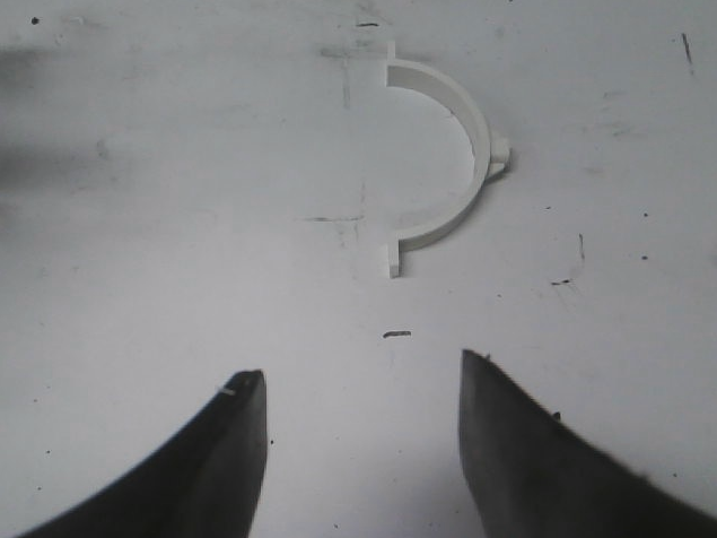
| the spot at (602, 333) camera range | 12.1 in |
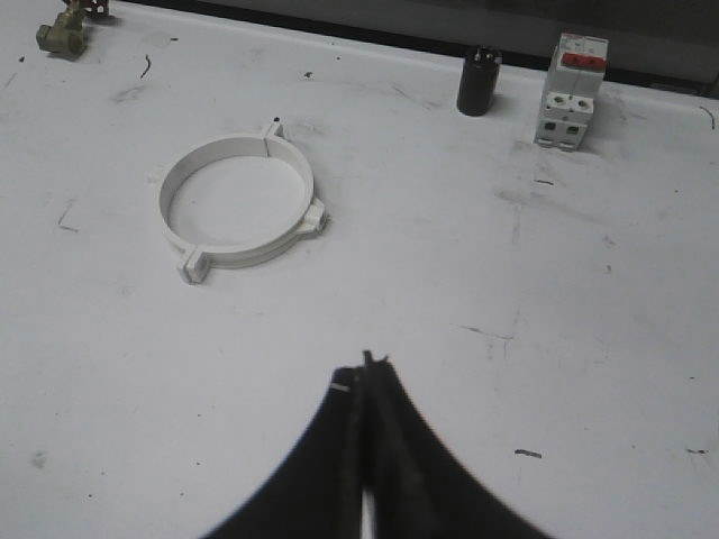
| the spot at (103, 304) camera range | 15.4 in |
